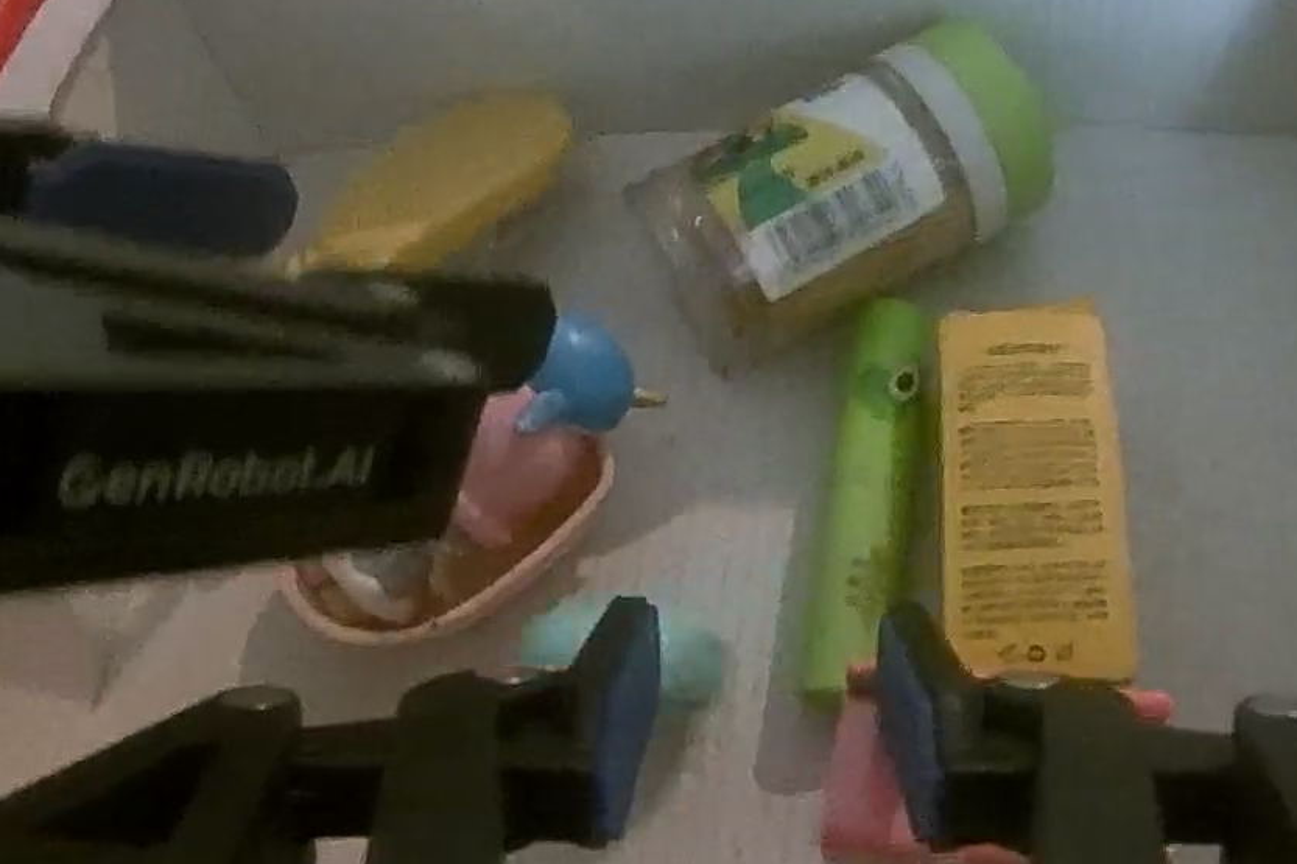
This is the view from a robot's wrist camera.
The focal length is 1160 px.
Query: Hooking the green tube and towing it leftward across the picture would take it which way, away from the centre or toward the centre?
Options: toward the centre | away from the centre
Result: toward the centre
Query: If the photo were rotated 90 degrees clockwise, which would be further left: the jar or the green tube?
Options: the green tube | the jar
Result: the green tube
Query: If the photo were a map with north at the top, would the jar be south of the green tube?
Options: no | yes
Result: no
